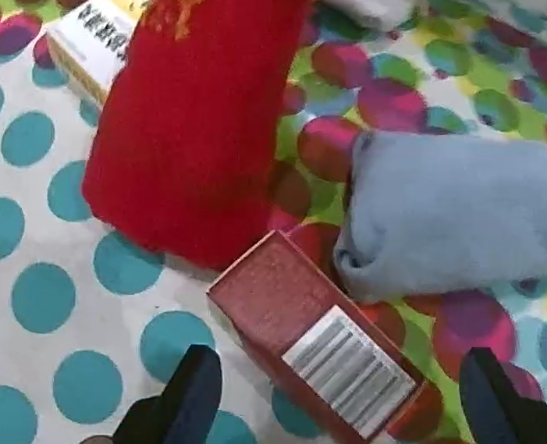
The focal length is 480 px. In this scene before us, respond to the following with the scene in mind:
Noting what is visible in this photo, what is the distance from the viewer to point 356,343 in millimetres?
127

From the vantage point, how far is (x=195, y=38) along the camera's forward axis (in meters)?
0.114

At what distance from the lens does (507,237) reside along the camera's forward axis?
0.435ft

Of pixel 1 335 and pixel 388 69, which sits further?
pixel 388 69

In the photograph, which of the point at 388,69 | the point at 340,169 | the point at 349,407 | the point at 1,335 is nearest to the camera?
the point at 349,407

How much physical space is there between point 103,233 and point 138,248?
0.047ft

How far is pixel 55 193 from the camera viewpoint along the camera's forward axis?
16.6 cm

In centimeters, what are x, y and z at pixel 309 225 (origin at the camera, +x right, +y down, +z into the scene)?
(1.3, 0.1, 17.1)

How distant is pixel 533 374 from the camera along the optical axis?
15.5cm

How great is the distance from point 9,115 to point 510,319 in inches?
8.58

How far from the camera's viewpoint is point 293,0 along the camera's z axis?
0.356 ft

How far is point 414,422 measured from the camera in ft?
0.482

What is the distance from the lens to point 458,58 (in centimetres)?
21.0

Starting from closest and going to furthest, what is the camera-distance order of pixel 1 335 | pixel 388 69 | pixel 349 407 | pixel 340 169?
pixel 349 407 → pixel 1 335 → pixel 340 169 → pixel 388 69

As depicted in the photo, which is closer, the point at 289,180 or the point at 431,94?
the point at 289,180

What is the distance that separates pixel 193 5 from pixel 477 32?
6.72 inches

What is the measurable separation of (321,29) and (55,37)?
0.384 ft

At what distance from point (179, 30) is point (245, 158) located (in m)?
0.039

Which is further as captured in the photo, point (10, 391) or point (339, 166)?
point (339, 166)

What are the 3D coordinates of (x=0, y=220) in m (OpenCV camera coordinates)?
(-0.104, -0.001, 0.160)

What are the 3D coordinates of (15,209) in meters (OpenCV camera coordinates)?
(-0.098, -0.005, 0.163)

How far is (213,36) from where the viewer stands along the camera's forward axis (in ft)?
0.367

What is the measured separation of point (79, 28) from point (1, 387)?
0.130 meters
